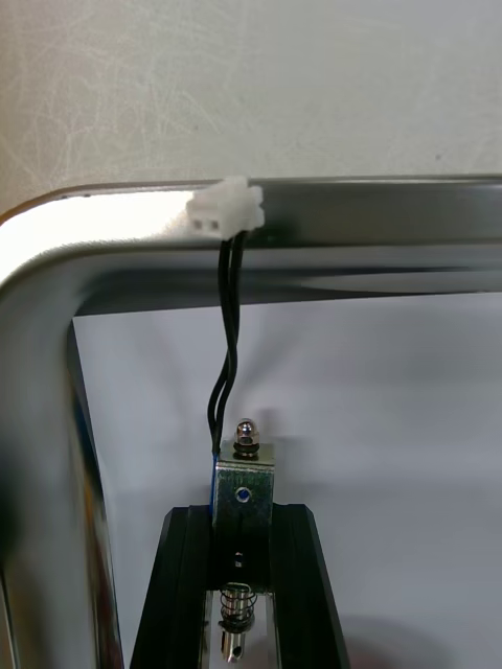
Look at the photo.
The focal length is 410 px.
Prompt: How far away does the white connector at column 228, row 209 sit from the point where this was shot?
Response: About 7.0 centimetres

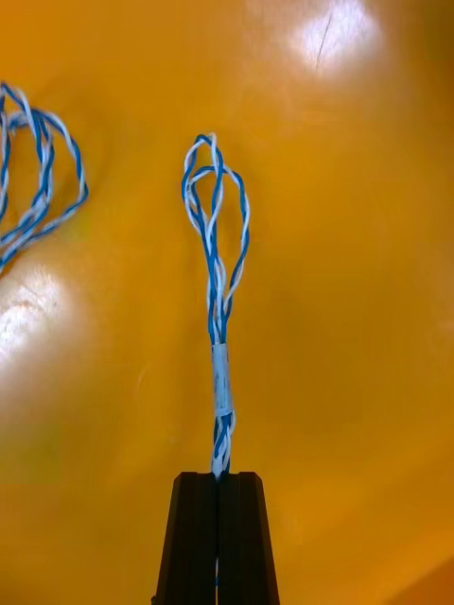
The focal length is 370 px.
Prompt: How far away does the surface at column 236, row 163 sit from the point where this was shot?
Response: About 11.3 centimetres

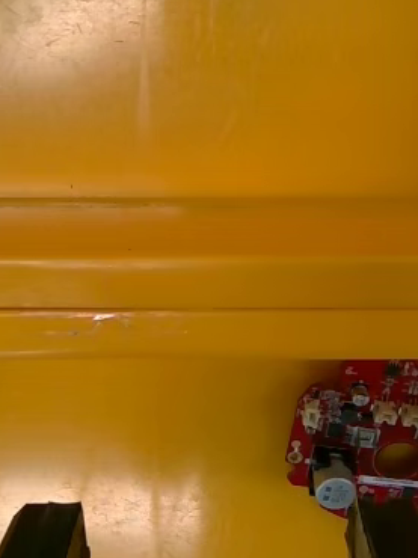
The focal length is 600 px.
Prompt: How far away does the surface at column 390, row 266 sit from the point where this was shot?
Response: About 16.1 centimetres

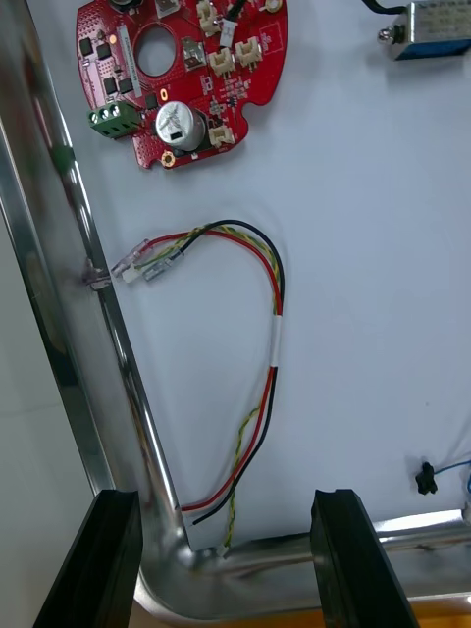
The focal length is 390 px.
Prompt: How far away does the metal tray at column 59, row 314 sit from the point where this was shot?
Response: About 16.1 centimetres

